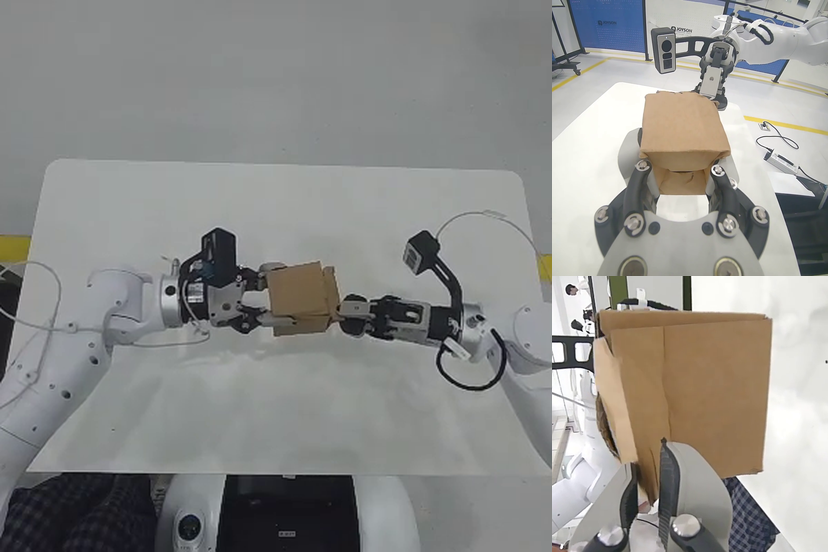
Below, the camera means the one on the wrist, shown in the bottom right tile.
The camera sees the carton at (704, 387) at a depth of 143 mm.
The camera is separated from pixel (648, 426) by 133 mm.
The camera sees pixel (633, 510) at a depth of 103 mm.
